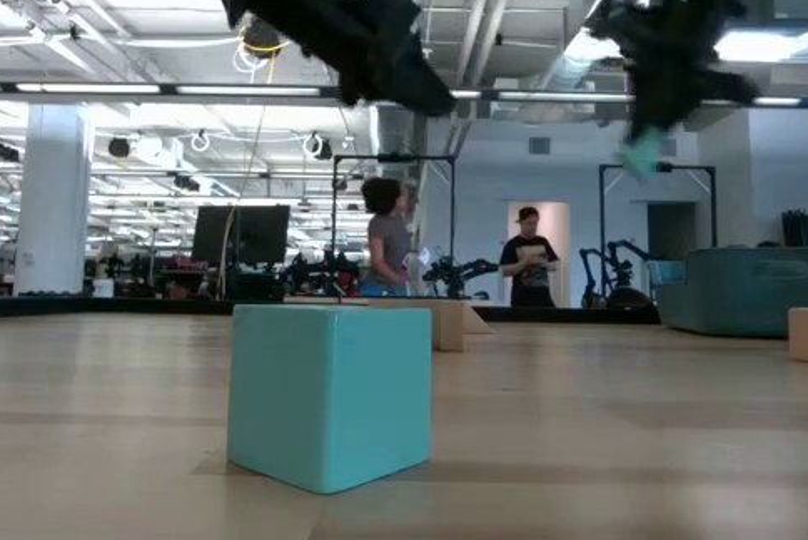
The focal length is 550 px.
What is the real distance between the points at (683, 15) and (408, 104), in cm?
26.1
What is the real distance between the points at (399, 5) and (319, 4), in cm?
8.7
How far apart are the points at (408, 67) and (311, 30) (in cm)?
9.0
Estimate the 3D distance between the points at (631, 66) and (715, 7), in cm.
7.9
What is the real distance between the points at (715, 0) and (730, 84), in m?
0.10
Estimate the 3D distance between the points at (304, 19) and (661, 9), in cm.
33.8
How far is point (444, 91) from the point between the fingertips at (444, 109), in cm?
3.2
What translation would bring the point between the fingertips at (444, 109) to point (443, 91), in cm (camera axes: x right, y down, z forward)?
-0.4, -0.9, -3.1
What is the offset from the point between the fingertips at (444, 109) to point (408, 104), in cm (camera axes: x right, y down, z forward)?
-3.6, -0.8, 1.4
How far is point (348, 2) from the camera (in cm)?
48.7
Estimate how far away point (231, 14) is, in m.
0.47
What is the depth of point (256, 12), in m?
0.48
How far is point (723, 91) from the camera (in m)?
0.54
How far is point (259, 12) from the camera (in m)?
0.48
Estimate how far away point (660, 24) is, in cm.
51.3
